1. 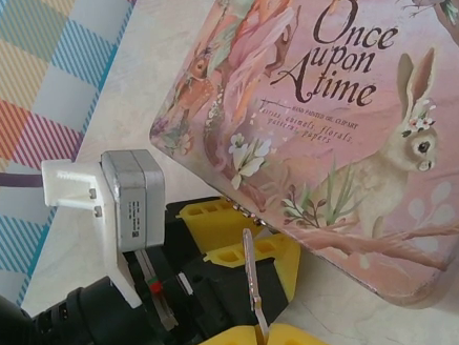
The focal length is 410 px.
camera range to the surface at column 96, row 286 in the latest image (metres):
0.241
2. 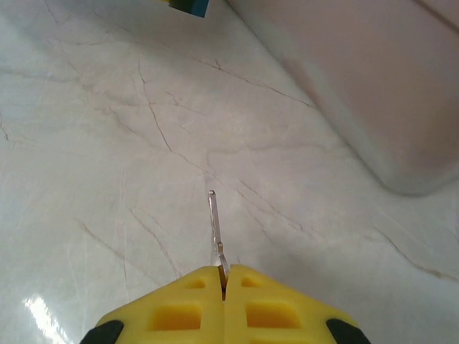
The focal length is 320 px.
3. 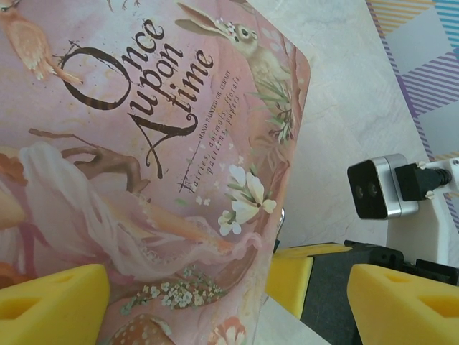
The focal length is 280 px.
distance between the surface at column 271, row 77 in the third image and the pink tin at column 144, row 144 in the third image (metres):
0.095
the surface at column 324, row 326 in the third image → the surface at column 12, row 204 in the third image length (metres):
0.159
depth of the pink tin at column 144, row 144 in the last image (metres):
0.123
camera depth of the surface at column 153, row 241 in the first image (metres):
0.213
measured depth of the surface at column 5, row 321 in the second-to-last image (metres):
0.123
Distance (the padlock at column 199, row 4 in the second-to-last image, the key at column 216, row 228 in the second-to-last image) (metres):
0.088
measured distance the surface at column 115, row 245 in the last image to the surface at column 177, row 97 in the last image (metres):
0.074
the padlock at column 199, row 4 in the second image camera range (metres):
0.125
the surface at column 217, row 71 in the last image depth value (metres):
0.154
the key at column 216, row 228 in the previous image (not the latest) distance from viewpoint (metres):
0.127
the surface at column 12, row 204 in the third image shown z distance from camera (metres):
0.091
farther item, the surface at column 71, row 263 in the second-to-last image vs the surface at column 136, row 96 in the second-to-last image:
surface at column 136, row 96 in the second-to-last image
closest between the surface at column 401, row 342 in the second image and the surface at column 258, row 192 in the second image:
surface at column 401, row 342 in the second image
